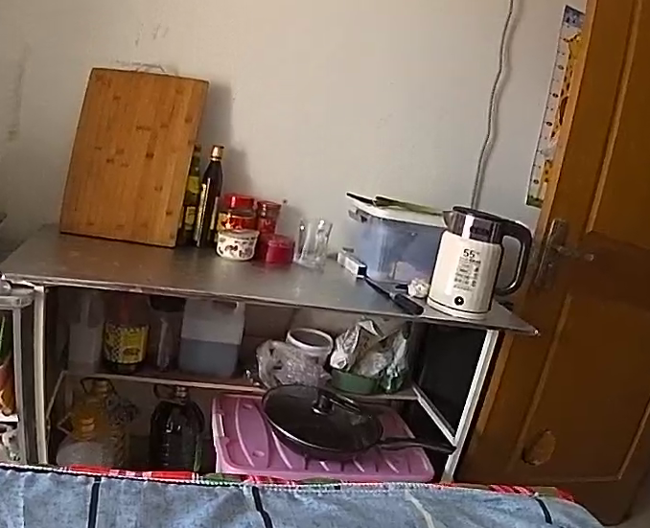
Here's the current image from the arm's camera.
The point at x=601, y=22 closer than 2 m to the lens?
a. Yes
b. No
a.
What's the distance between the point at x=313, y=396 and the point at x=483, y=382?
a. 0.4 m
b. 0.6 m
a.
how far away is the point at x=35, y=112 from the camera in this shot
a. 0.6 m
b. 1.4 m
c. 2.1 m
d. 0.9 m
b.
Estimate the distance that separates the point at x=499, y=169 and the point at x=35, y=112.
a. 1.3 m
b. 0.6 m
a.
Out of the point at x=504, y=300 and the point at x=499, y=169, which is closer in?
a. the point at x=499, y=169
b. the point at x=504, y=300
b.
Depth reading at the point at x=313, y=396?
a. 1.5 m
b. 2.6 m
a.
Between the point at x=145, y=324 and the point at x=601, y=22, what's the distance?
a. 1.4 m
b. 0.8 m
a.
Guess how far the point at x=483, y=382 is from the lens.
a. 0.6 m
b. 1.4 m
b.
